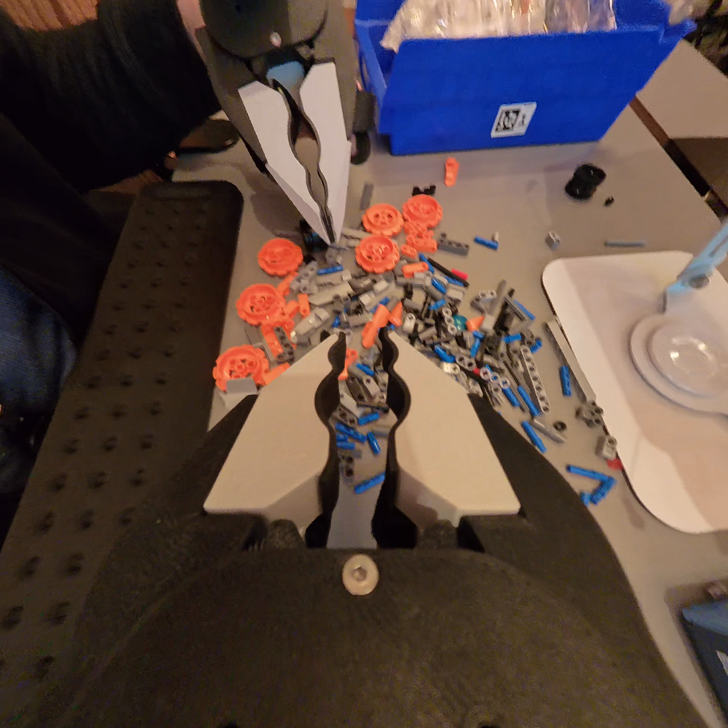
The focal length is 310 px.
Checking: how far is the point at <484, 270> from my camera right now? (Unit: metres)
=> Close to 0.287 m.
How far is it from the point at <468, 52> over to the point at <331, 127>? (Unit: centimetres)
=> Best guess: 18.5 cm.
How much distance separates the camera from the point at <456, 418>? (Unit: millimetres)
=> I'd estimate 85 mm.
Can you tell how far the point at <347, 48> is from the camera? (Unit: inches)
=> 7.3 in, roughly.
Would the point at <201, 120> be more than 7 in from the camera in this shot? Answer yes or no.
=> yes
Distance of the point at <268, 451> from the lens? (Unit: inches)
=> Maybe 3.0 in.
